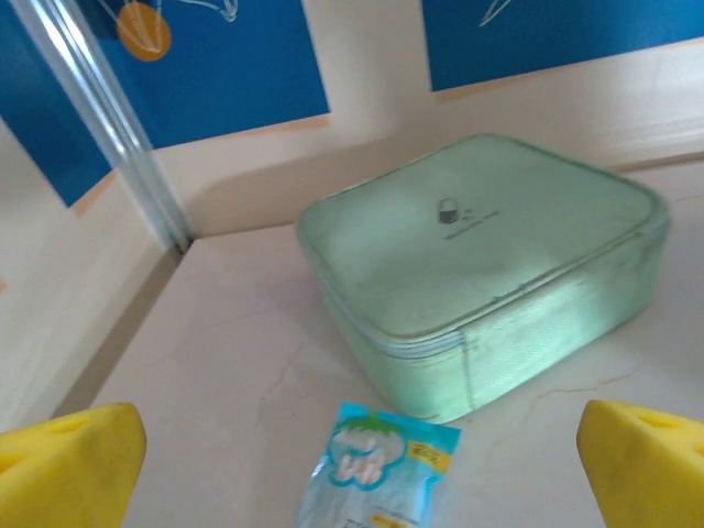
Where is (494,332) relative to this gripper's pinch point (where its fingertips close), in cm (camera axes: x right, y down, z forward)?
(8.9, 0.9, 18.1)

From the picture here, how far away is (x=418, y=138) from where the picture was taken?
1.789ft

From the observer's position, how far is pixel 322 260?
0.354 metres

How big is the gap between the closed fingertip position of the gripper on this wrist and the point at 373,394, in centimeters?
26.1

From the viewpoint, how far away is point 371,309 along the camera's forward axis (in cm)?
29.5

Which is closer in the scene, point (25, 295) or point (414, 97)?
point (25, 295)

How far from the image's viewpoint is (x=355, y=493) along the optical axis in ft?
0.889

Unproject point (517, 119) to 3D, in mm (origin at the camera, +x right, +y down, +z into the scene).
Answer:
(200, -174, 521)

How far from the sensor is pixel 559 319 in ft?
0.973

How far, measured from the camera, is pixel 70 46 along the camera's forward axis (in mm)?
483

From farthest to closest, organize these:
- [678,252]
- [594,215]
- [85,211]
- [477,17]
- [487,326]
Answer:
[85,211], [477,17], [678,252], [594,215], [487,326]

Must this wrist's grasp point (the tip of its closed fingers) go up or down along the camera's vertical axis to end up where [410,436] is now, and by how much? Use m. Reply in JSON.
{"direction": "down", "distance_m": 0.083}

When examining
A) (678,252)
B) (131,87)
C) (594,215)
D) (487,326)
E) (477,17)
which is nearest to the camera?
(487,326)

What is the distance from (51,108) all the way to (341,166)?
1.106 ft

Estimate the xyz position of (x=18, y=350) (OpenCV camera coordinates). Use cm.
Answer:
(-31.4, 8.2, 40.2)

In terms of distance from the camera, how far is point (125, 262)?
55.8 centimetres

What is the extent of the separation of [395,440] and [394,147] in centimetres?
37.6

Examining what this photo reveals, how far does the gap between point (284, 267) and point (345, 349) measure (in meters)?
0.162

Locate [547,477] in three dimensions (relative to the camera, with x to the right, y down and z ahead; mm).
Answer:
(122, 135, 270)

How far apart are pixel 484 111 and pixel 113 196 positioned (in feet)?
1.562

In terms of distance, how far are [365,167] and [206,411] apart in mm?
356

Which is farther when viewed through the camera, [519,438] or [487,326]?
[519,438]

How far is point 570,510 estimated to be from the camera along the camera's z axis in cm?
25.3

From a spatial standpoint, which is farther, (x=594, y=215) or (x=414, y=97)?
(x=414, y=97)

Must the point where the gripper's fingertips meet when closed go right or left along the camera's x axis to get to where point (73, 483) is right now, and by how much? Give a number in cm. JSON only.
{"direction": "left", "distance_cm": 5.0}

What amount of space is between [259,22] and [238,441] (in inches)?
17.11

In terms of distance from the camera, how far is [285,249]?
1.804ft
